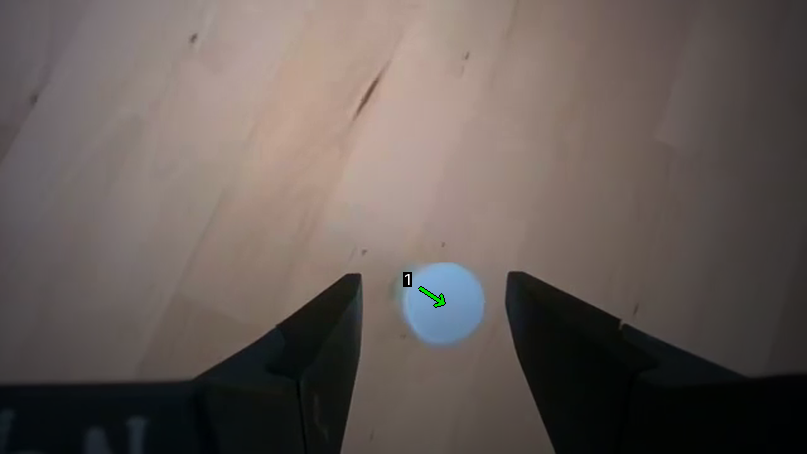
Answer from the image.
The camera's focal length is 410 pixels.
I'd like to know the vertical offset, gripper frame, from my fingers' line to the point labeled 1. down: 15mm
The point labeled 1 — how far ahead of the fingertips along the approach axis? roughly 20mm
